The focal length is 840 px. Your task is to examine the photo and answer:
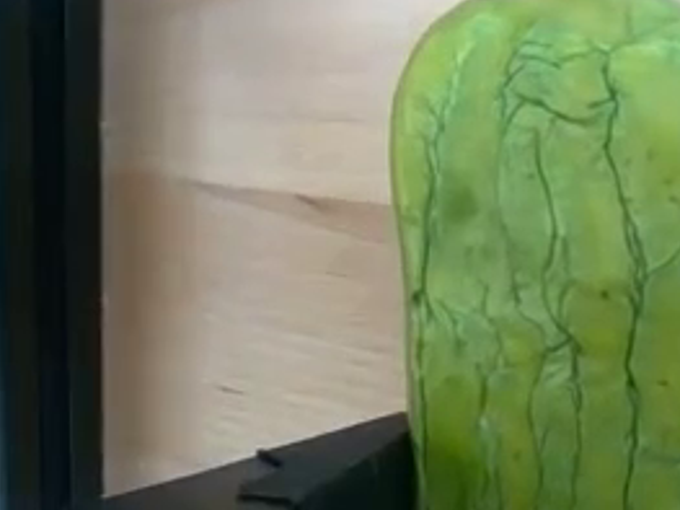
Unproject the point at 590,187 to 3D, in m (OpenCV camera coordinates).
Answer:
(0.025, -0.007, 0.081)

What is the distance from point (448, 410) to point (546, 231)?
0.070ft

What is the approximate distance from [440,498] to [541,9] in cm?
5.1

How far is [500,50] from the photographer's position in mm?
83

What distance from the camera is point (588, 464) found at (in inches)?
3.23

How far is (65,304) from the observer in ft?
0.536

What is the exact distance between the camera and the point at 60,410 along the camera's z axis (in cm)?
16.8

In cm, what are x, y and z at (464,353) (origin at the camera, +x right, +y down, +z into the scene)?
(1.3, 1.0, 8.6)

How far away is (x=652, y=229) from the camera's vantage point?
80mm

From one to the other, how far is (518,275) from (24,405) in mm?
111

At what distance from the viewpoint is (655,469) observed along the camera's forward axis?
0.264 ft

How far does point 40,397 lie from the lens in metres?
0.165

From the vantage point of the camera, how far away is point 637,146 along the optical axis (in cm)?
8.0

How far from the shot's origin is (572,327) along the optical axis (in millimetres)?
82

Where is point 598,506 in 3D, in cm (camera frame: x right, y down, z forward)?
(2.6, 2.6, 8.2)
